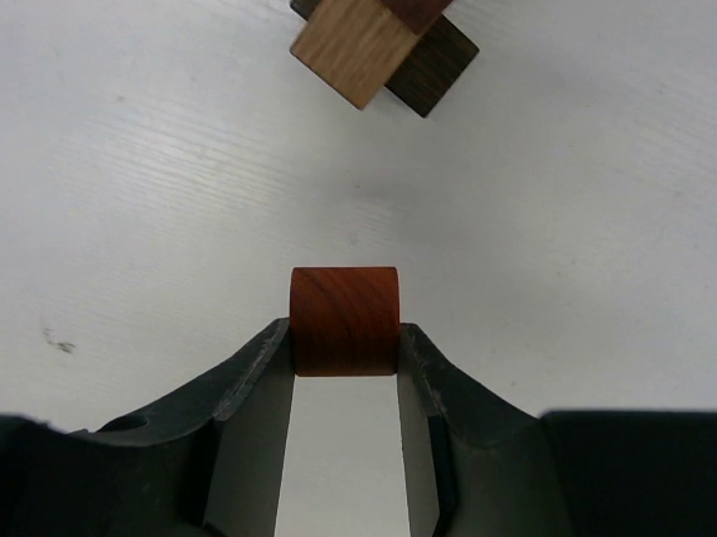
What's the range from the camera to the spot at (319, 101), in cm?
About 20.3 cm.

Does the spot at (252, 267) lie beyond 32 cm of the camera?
No.

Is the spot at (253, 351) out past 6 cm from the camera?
Yes.

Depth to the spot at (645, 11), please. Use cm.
About 19.1 cm.

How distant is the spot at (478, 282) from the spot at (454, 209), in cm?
About 4.0 cm.

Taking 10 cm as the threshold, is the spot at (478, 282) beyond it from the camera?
Yes.

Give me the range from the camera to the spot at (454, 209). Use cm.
About 22.4 cm.

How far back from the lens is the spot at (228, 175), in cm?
About 21.6 cm.

